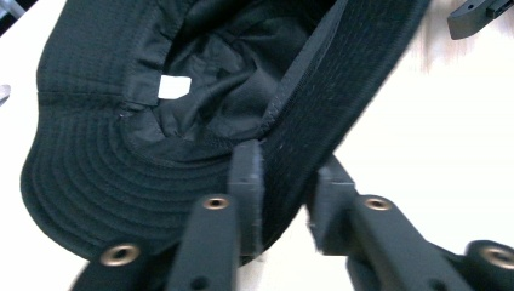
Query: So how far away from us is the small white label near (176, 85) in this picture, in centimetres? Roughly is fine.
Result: About 24 cm.
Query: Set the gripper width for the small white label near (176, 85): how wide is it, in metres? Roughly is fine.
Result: About 0.03 m.
